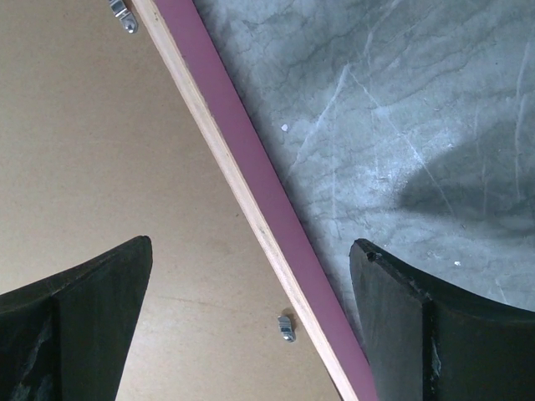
Q1. How far to the side of the end effector does the small metal clip at (283, 321) lie? Reply in plain English.
A1. With respect to the gripper tips, the lateral displacement of the small metal clip at (283, 321) is 18 millimetres right.

Q2. how far do I still have to push forward to be even with the small metal clip at (283, 321)
Reply in plain English.
A2. The along-axis distance from the fingertips to the small metal clip at (283, 321) works out to 6 millimetres.

